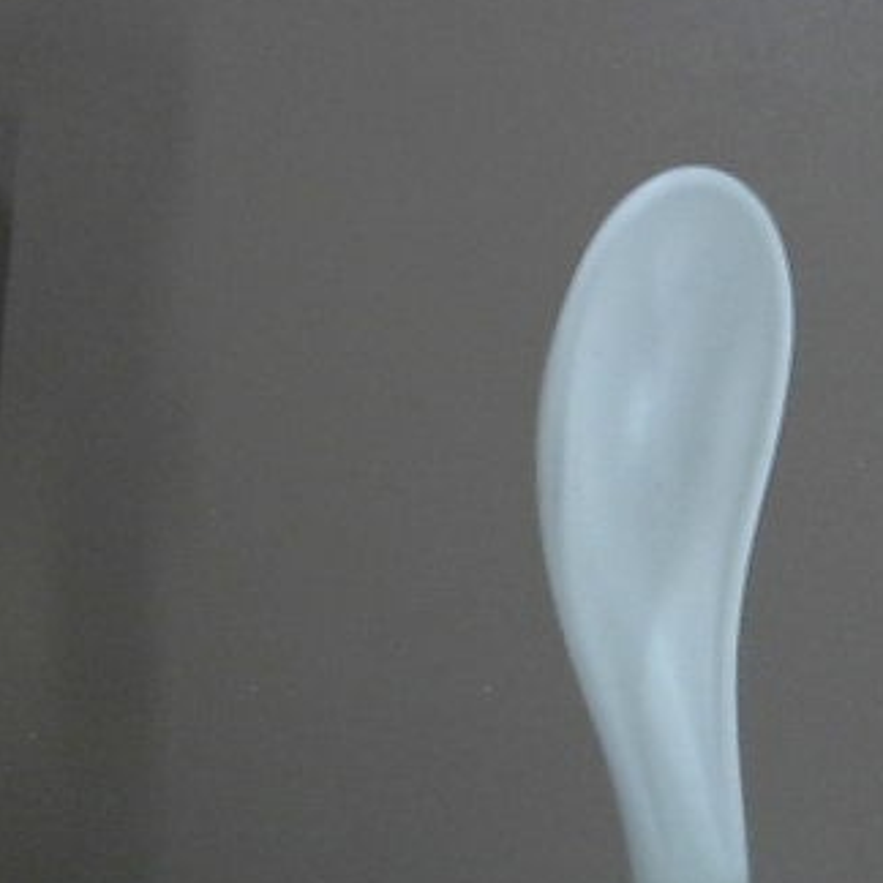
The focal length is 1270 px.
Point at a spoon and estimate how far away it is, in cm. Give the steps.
Position in the image: (666, 380)
Edge pixels: (543, 544), (747, 558)
Apparent size = √((747 − 543)² + (558 − 544)²) = 204 px
True size ≈ 2.7 cm
Distance from the camera = focal length × true size / apparent size = 1270 × 2.7 / 204 = 16.8 cm
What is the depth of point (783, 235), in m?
0.321
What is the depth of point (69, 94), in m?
0.278
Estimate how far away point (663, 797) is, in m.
0.150
